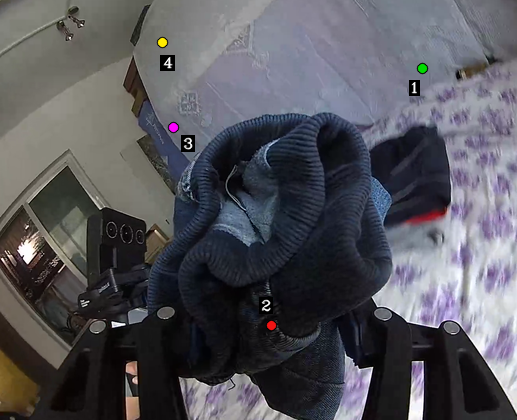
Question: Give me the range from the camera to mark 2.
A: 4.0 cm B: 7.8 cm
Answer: B

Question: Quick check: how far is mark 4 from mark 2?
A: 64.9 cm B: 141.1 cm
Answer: B

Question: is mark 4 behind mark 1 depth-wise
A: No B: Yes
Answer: B

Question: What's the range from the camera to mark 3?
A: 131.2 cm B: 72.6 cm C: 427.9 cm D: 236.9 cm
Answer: A

